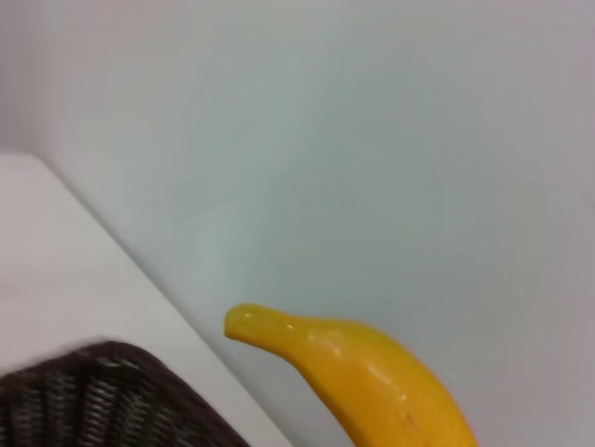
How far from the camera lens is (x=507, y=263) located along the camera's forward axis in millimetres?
363

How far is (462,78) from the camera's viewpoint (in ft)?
1.170

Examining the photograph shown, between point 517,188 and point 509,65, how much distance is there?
74 mm

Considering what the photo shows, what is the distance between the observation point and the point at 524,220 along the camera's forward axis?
35.1cm

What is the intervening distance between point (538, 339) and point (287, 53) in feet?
0.896

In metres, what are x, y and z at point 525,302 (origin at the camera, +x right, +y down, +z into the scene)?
(0.141, 0.049, 0.361)

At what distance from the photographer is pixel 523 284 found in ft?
1.180

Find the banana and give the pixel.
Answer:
[372, 382]

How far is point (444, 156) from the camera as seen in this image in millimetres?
374

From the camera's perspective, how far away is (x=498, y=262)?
14.44 inches

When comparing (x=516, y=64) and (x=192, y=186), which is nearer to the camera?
(x=516, y=64)

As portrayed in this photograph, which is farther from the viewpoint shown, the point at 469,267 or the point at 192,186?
the point at 192,186

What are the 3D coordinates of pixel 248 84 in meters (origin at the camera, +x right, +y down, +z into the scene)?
(-0.046, -0.118, 0.473)

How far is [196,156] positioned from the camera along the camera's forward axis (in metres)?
0.535

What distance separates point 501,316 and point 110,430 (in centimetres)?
30.5

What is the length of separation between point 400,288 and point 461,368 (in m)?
0.069

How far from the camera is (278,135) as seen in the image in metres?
0.464
